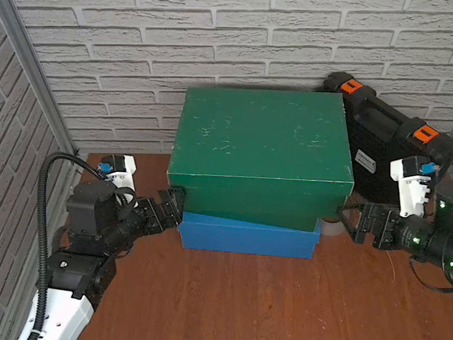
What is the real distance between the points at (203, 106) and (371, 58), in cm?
49.8
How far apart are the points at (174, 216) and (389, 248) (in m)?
0.35
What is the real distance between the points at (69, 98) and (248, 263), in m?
0.69
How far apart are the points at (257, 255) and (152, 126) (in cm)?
51.8
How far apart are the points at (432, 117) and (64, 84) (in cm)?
106.0
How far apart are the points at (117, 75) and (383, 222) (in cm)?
81.3
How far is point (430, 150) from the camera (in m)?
0.86
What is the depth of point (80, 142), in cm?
124.9
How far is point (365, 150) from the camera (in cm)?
102.4
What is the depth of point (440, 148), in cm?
86.5
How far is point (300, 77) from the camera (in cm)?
106.8
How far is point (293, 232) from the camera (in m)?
0.92
